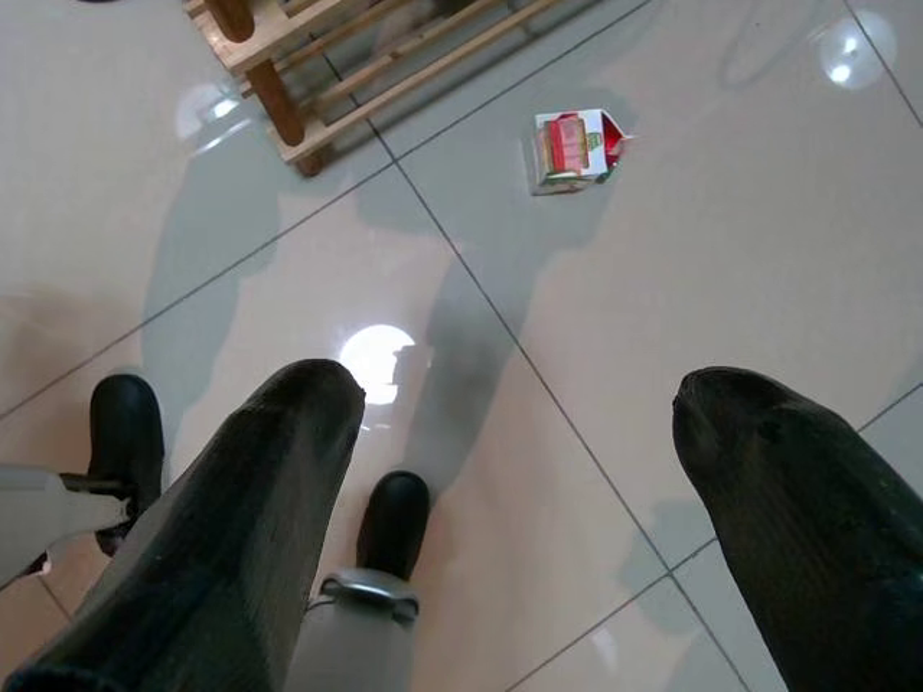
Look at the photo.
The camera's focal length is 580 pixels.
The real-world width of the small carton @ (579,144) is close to 10.0 centimetres.
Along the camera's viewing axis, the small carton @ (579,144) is 61.9 centimetres out.
